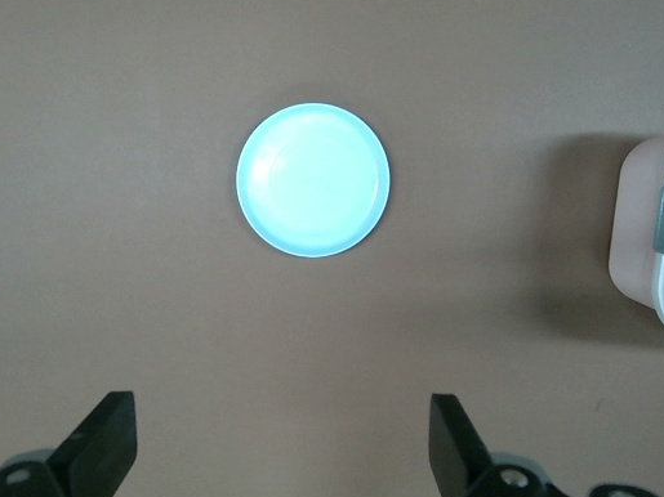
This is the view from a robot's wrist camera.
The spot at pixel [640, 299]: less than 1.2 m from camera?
yes
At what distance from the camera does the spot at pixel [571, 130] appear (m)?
roughly 0.613 m
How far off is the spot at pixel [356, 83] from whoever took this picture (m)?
roughly 0.609 m
